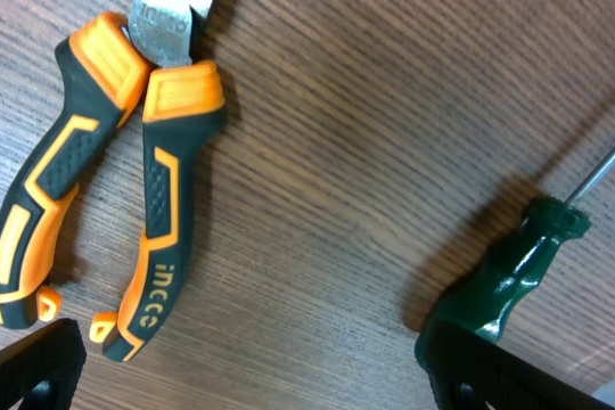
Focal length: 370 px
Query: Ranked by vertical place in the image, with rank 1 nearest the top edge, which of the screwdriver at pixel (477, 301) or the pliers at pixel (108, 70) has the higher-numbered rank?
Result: the screwdriver
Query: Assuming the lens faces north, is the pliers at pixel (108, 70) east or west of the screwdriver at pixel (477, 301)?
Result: west
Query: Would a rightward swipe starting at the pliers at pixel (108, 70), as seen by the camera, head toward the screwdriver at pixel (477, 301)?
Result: yes
